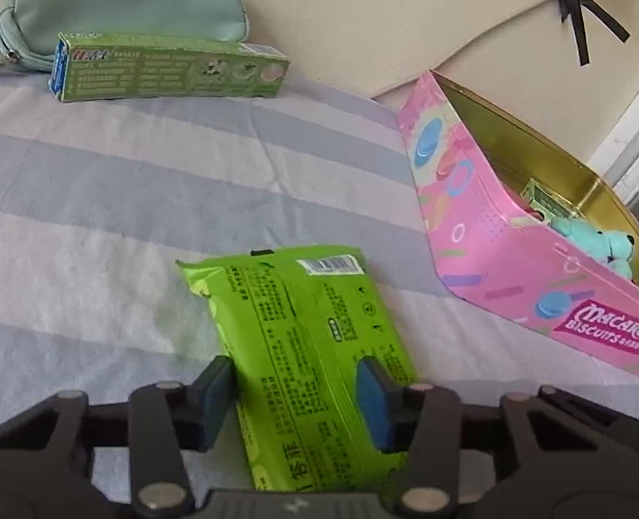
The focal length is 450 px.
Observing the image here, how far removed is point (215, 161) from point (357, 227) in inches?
3.84

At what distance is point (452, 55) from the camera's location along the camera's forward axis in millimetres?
481

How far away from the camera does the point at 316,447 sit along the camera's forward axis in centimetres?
14.1

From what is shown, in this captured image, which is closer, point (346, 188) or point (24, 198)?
point (24, 198)

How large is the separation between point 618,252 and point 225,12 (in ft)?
1.337

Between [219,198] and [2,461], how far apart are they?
196 mm

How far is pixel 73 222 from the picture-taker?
185mm

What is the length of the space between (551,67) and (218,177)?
1.651ft

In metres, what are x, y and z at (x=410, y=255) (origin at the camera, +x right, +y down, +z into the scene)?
(0.059, -0.003, 0.285)

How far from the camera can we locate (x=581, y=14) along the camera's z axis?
1.473ft

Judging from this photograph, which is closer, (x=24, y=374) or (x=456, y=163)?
(x=24, y=374)

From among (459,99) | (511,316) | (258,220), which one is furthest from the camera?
(459,99)

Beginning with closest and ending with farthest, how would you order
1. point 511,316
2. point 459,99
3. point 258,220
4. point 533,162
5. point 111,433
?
point 111,433, point 258,220, point 511,316, point 459,99, point 533,162

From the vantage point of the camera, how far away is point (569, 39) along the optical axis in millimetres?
480

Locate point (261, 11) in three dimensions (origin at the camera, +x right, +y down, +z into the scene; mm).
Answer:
(-56, -254, 406)

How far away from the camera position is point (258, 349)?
0.157 meters

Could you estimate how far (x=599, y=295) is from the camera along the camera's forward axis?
26.3 cm

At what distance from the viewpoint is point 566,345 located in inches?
11.68

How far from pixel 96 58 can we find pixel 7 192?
119mm

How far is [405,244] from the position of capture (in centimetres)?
29.2

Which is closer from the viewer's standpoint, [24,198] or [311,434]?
[311,434]

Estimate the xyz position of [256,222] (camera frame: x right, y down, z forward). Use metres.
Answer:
(-0.034, -0.020, 0.241)

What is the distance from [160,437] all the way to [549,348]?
0.930ft
